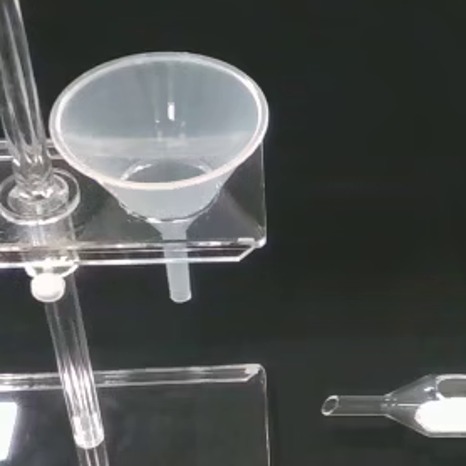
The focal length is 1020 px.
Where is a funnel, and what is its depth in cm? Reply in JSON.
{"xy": [160, 126], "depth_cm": 46.3}
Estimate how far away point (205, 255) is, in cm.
42.9
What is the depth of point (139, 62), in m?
0.45
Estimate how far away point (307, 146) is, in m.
0.78
